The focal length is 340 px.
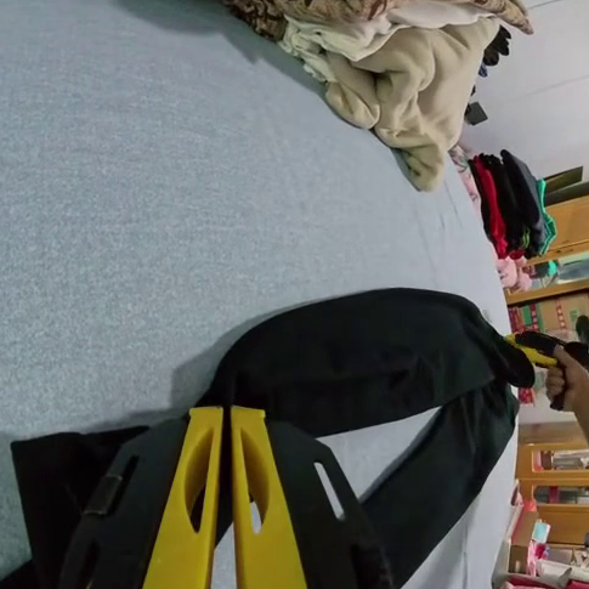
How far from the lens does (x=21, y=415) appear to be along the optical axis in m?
0.14

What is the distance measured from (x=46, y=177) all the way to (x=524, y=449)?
14.554 ft

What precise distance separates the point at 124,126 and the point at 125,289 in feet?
0.49

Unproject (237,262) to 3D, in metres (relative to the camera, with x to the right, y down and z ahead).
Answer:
(-0.046, -0.027, 0.287)

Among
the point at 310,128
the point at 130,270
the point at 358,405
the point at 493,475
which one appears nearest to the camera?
the point at 130,270

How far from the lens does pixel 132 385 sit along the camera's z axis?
18.9 centimetres

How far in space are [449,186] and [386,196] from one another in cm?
55.6

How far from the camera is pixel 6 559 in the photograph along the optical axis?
0.315ft

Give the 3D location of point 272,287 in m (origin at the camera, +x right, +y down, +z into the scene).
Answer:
(-0.019, -0.007, 0.307)

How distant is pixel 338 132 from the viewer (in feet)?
1.75

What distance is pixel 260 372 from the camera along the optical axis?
0.826ft

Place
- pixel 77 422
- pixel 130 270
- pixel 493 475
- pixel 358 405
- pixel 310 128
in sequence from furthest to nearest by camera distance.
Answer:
1. pixel 493 475
2. pixel 310 128
3. pixel 358 405
4. pixel 130 270
5. pixel 77 422

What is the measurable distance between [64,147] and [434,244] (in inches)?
24.64

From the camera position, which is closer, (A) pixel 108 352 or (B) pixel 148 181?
(A) pixel 108 352

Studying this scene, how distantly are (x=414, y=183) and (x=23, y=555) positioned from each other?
81.3cm

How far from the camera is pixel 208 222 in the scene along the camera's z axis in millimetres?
281

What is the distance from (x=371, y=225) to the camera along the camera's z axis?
48.7 cm

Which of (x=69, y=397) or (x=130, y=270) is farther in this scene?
(x=130, y=270)

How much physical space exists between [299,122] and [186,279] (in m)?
0.32

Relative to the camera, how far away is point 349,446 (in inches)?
12.55

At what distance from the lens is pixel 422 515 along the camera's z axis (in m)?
0.36

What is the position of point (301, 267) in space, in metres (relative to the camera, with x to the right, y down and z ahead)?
(0.007, -0.026, 0.344)

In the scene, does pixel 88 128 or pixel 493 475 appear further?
pixel 493 475
